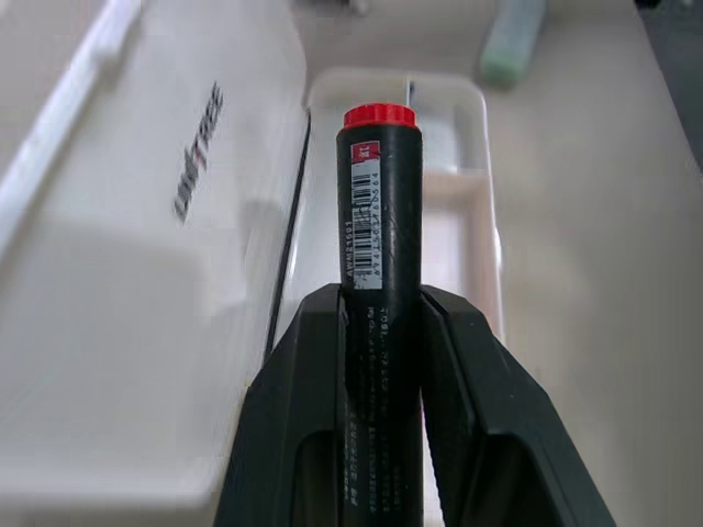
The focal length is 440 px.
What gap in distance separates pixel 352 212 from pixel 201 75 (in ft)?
0.306

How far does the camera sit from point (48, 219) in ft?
0.302

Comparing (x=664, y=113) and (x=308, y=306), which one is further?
(x=664, y=113)

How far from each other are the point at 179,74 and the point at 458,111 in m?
0.148

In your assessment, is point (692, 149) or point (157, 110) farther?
point (692, 149)

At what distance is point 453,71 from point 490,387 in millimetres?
231

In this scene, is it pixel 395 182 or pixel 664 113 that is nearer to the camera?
pixel 395 182

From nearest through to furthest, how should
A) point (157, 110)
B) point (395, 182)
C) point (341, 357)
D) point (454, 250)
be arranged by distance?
point (341, 357), point (395, 182), point (157, 110), point (454, 250)

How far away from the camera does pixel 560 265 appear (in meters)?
0.195

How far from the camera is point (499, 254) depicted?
0.191 meters

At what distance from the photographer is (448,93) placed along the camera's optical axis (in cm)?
23.5

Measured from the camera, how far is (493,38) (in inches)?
9.85

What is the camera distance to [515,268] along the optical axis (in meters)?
0.195

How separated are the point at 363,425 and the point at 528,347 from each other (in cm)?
11.7

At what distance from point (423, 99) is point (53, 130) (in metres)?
0.188

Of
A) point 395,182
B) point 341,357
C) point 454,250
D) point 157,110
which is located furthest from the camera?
point 454,250

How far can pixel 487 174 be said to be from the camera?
200mm

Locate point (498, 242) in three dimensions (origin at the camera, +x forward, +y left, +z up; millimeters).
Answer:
(194, -66, 10)

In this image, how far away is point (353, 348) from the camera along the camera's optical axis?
0.288 ft

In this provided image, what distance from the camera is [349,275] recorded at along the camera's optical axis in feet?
0.297

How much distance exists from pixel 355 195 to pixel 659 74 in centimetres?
25.7

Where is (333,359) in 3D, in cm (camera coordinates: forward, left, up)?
(6.7, 0.3, -1.5)

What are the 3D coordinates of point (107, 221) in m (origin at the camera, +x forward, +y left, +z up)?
(0.107, 0.060, 0.011)
